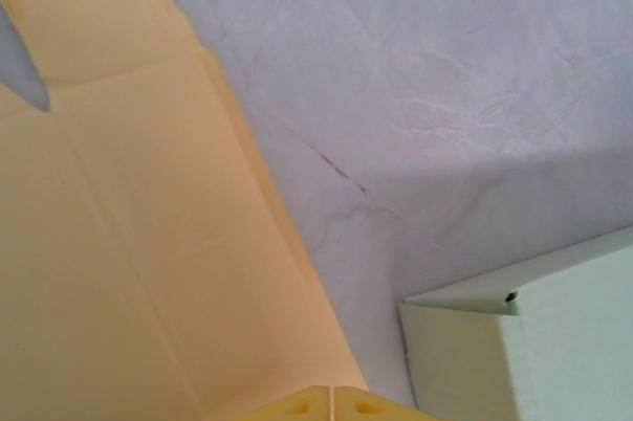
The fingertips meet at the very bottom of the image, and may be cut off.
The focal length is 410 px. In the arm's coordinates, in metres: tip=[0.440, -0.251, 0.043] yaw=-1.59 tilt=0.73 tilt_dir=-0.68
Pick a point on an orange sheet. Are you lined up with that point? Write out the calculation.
Orange sheet: pixel (137, 263)
Spot straight below the gripper: (296, 390)
Error right in the image ≈ -0.040 m
Error up in the image ≈ 0.033 m
Image right, in the arm's axes = (cos(yaw), sin(yaw)) = (cos(-1.59), sin(-1.59)) = (-0.019, -1.000)
Image up, in the arm's axes = (-sin(yaw), cos(yaw)) = (1.000, -0.019)
Move = error right * image right + error up * image up = -0.040 * (-0.019, -1.000) + 0.033 * (1.000, -0.019) = (0.034, 0.039) m
Target = tip + move = (0.440, -0.251) + (0.034, 0.039) = (0.474, -0.212) m
Distance to move = sqrt(0.034^2 + 0.039^2) = 0.052 m
Lined up (within 0.02 m)? 0.052 >= 0.02, so no
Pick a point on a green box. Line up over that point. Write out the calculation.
Green box: pixel (587, 357)
Spot straight below the gripper: (296, 390)
Error right in the image ≈ 0.063 m
Error up in the image ≈ 0.008 m
Image right, in the arm's axes = (cos(yaw), sin(yaw)) = (cos(-1.59), sin(-1.59)) = (-0.019, -1.000)
Image up, in the arm's axes = (-sin(yaw), cos(yaw)) = (1.000, -0.019)
Move = error right * image right + error up * image up = 0.063 * (-0.019, -1.000) + 0.008 * (1.000, -0.019) = (0.007, -0.063) m
Target = tip + move = (0.440, -0.251) + (0.007, -0.063) = (0.447, -0.314) m
Distance to move = sqrt(0.007^2 + (-0.063)^2) = 0.063 m
Lined up before moving (within 0.02 m)? 0.063 >= 0.02, so no
